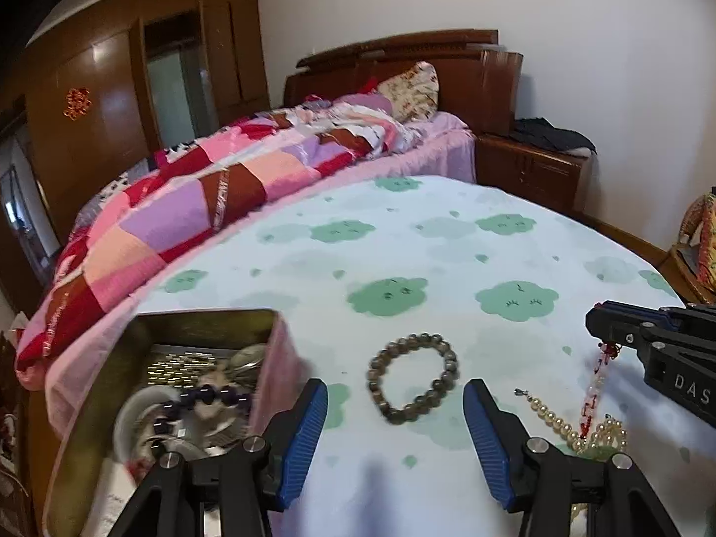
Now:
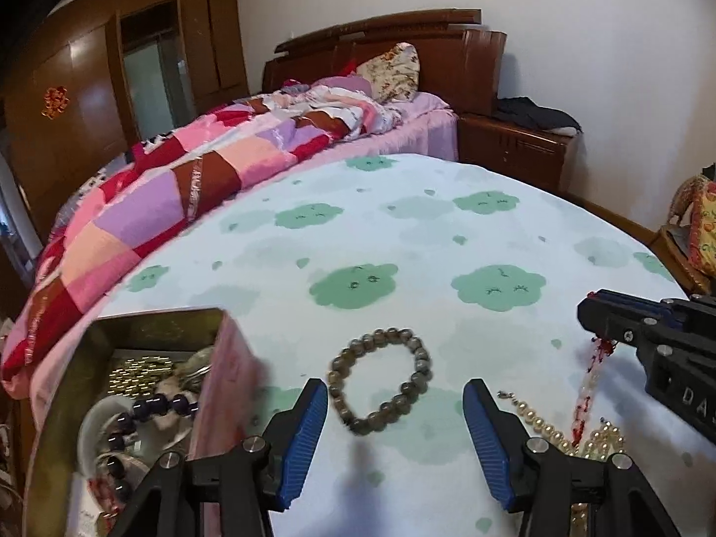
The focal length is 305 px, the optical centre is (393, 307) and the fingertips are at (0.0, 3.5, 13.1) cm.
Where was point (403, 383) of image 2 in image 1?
[434, 380]
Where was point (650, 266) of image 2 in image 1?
[654, 283]
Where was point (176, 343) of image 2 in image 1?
[218, 341]
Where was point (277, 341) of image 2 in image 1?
[318, 343]
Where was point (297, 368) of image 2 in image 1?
[336, 367]
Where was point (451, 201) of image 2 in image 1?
[473, 223]
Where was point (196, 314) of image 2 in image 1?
[241, 315]
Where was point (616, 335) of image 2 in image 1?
[619, 339]
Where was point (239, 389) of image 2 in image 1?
[287, 383]
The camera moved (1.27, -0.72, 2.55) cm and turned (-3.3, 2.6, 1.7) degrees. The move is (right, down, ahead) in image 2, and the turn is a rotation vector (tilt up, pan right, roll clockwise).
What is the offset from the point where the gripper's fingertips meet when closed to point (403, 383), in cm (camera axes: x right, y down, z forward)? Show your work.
In image 1: (434, 380)
Lens distortion: small
Without the rotation = (434, 380) rotated by (3.3, -2.6, -1.7) degrees = (421, 360)
Disparity in y = 360 - 383 = -23 px
Pixels from centre = 360 - 307 = 53 px
Depth = (focal length * move down - pixels from centre * move ahead) / disparity = (305 * (-0.72) - 53 * 2.55) / (-23) = (-219.6 - 135.15) / (-23) = -354.75 / (-23) = 15.4 cm
Right of the camera = (x - centre x) * depth / focal length = (403 - 393) * 15.4 / 305 = 0.5 cm
Down from the camera = (y - centre y) * depth / focal length = (383 - 307) * 15.4 / 305 = 3.8 cm
From the fingertips = (right, down, depth) - fingertips = (0.5, 3.8, 15.4) - (0.0, 3.5, 13.1) = (0.5, 0.3, 2.3) cm
Between the fingers? no
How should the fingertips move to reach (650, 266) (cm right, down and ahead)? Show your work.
In image 1: (654, 283)
Lens distortion: too large to triangulate
Depth ≈ 20.6 cm
Right of the camera ≈ 23.9 cm
Down from the camera ≈ -3.8 cm
From the fingertips = (right, down, depth) - fingertips = (23.9, -3.8, 20.6) - (0.0, 3.5, 13.1) = (23.9, -7.3, 7.5) cm
Between the fingers? no
